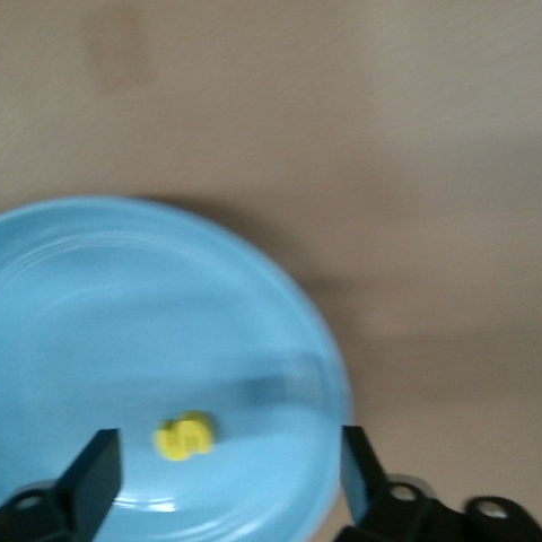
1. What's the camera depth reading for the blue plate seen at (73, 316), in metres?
0.189
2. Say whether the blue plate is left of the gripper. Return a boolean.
true
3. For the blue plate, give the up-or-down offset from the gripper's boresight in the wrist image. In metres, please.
0.042 up
